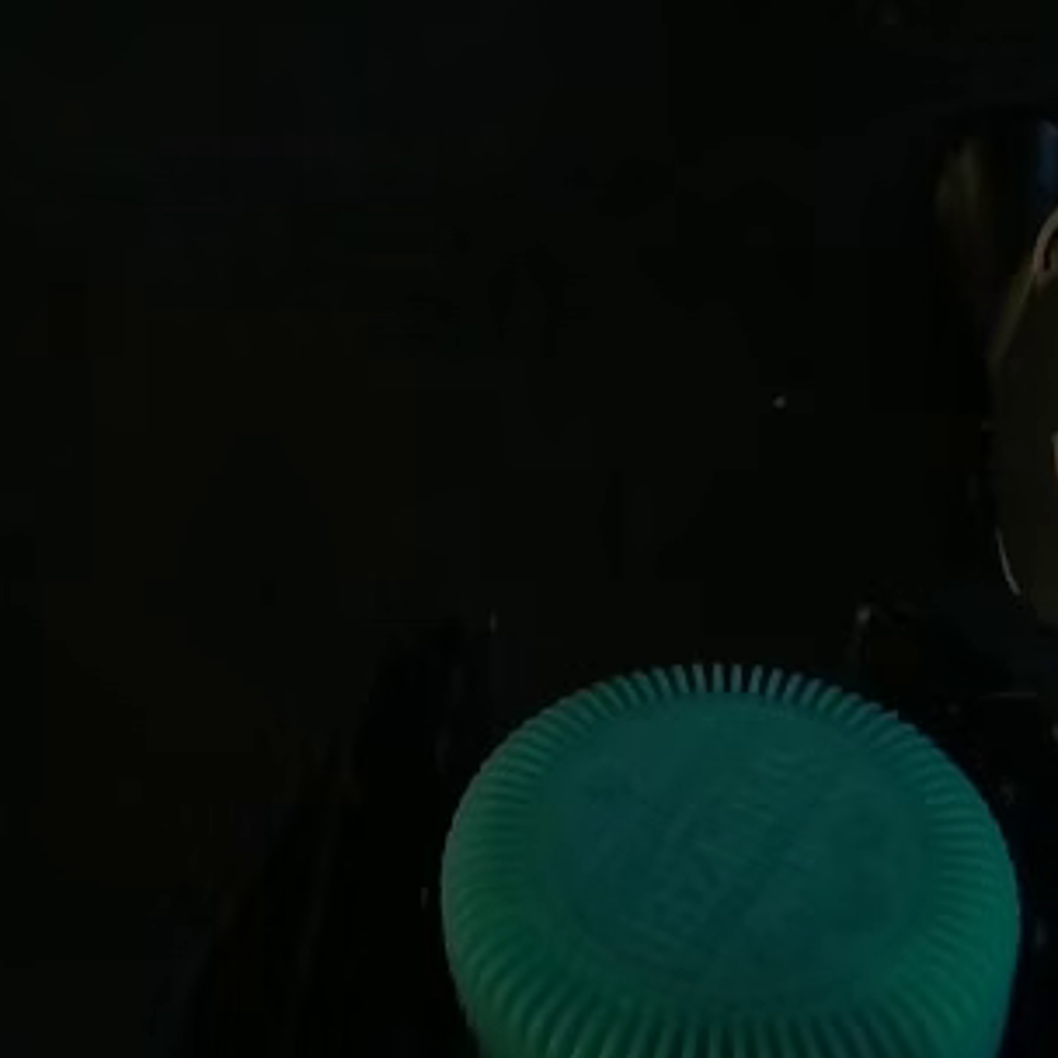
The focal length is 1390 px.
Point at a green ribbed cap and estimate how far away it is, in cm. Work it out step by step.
Position in the image: (736, 892)
Edges: (454, 965), (1014, 965)
Span in the image = 1014 - 454 = 560 px
True span: about 2.7 cm
Depth = focal length * true span / span in the image = 1390 * 2.7 / 560 = 6.7 cm
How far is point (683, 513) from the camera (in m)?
0.640
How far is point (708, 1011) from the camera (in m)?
0.063
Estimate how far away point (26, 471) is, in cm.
66.1
